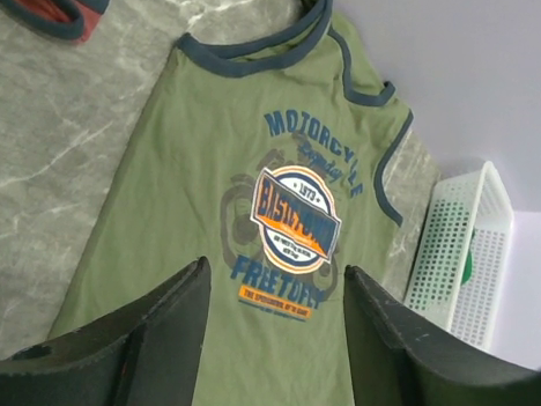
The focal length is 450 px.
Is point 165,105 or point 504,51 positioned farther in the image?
point 504,51

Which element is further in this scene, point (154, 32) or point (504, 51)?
point (504, 51)

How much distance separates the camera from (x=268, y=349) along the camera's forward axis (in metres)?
0.54

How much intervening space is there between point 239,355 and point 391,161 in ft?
1.34

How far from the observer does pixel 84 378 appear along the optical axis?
6.3 cm

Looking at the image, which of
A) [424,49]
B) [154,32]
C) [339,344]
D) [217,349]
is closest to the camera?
[154,32]

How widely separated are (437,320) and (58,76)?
0.64 meters

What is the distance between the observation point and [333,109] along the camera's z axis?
1.995 ft

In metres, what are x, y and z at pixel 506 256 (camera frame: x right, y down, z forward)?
(0.507, 0.114, 0.937)

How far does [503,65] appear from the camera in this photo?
0.58 meters

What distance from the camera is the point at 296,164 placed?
1.821 feet

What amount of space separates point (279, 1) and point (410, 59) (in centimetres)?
21.9

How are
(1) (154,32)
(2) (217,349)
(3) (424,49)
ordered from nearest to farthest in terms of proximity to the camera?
(1) (154,32) < (2) (217,349) < (3) (424,49)

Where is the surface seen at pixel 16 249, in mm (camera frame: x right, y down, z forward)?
(-181, 33, 329)

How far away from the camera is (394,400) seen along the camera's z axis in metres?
0.07

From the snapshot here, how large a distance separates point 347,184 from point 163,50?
0.33 meters

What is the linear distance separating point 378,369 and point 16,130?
1.055ft

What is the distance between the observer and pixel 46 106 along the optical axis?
0.34 meters

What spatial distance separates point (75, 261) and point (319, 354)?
1.226 ft

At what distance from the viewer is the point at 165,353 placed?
10.1 cm

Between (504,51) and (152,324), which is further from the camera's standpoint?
(504,51)

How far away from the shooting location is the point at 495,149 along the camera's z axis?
0.77 m

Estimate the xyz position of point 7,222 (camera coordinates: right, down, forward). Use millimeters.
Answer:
(-184, 14, 324)
